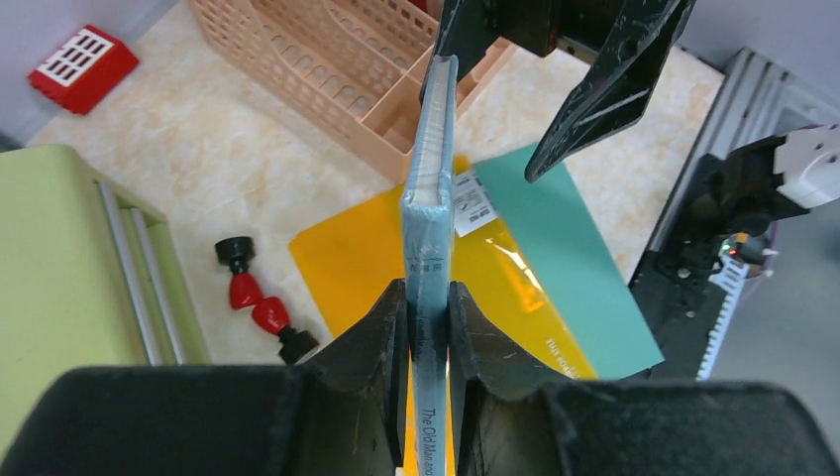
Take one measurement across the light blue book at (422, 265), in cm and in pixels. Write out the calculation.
True size ≈ 1.2 cm
Endpoints: (405, 265), (449, 266)
Apparent size = √((449 − 405)² + (266 − 265)²) = 44 px
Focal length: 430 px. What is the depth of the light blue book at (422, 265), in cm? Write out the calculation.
Depth = focal length × true size ÷ apparent size = 430 × 1.2 ÷ 44 = 11.7 cm
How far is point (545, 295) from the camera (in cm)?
51.5
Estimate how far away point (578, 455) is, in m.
0.03
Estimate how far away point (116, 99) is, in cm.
52.4
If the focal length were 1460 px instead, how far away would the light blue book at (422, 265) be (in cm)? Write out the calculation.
Depth = focal length × true size ÷ apparent size = 1460 × 1.2 ÷ 44 = 39.8 cm
